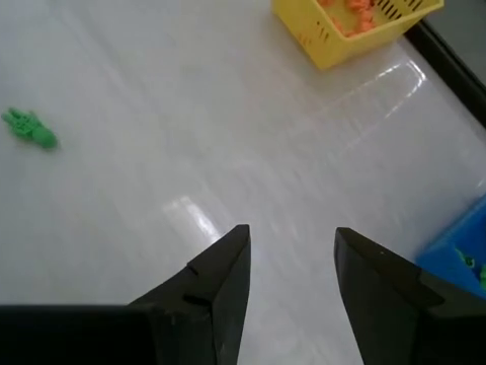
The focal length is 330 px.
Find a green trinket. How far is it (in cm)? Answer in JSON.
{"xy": [29, 129], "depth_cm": 22.5}
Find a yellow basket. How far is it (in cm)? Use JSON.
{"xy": [356, 24], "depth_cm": 36.2}
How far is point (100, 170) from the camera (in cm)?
23.9
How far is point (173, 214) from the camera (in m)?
0.245
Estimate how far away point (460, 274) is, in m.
0.241
